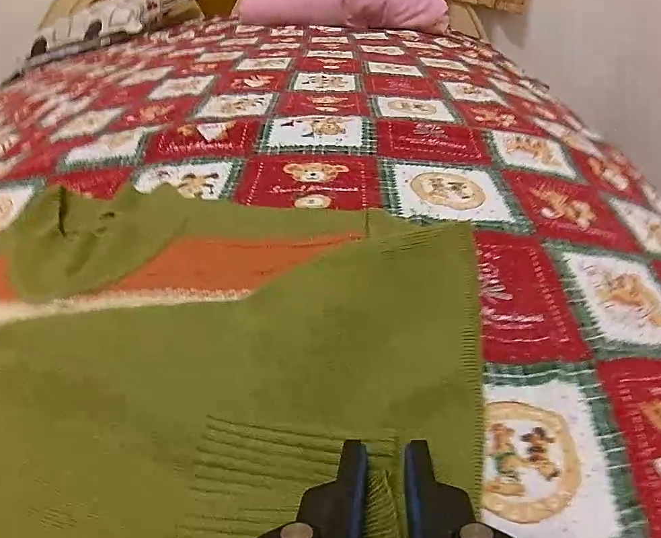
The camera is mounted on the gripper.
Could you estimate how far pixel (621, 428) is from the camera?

13.0cm.

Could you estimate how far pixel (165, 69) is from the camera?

58.4cm.

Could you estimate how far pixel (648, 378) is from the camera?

15.0cm.

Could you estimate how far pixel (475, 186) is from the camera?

27.7cm.

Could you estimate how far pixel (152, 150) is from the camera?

31.7cm.

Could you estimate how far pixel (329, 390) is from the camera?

13.0cm.

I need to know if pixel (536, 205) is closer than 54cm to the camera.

Yes.

